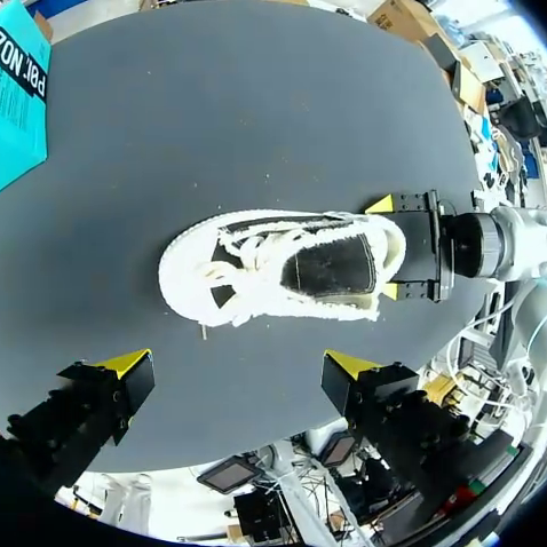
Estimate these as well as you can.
After rotating the image 180 degrees, does the black tongue appear to the left of the shoe?
Yes

If a sheet slid horizontally across the camera's lens and covered the black tongue before the shoe, which side did it come in from, left or right?
Right

